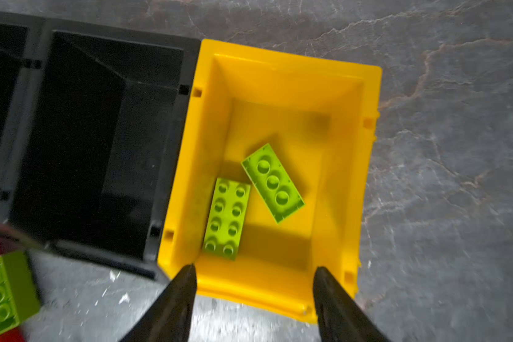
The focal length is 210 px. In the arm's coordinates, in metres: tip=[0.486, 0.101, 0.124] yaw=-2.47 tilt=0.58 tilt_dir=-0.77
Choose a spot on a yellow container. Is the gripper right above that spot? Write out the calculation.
Yellow container: at (289, 59)
Going straight down, the gripper lands at: (263, 225)
Gap right in the image ≈ 0.020 m
Gap up in the image ≈ 0.114 m
Image right, in the arm's axes = (cos(yaw), sin(yaw)) = (cos(-2.47), sin(-2.47)) = (-0.783, -0.622)
Image up, in the arm's axes = (-sin(yaw), cos(yaw)) = (0.622, -0.783)
Move = gap right × image right + gap up × image up = 0.020 × (-0.783, -0.622) + 0.114 × (0.622, -0.783) = (0.055, -0.102) m
Target = tip + move = (0.486, 0.101) + (0.055, -0.102) = (0.541, -0.001) m
Length of the move = √(0.055² + (-0.102)²) = 0.116 m
Lined up (within 0.02 m)? 0.116 ≥ 0.02, so no
